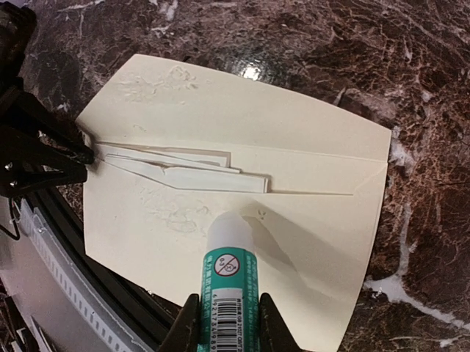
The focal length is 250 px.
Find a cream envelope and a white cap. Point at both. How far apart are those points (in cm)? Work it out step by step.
Cream envelope: at (322, 154), depth ≈ 11.1 cm
White cap: at (229, 231), depth ≈ 10.6 cm
Difference in the image plane ≈ 5.4 cm
Depth difference = 11.1 - 10.6 = 0.5 cm
Total distance = √(difference in the image plane² + depth difference²) = √(5.4² + 0.5²) = 5.4 cm
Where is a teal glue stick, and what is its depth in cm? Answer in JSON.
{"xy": [229, 293], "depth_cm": 8.2}
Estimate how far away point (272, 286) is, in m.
0.13
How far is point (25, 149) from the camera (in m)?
0.13
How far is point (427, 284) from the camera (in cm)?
9.0
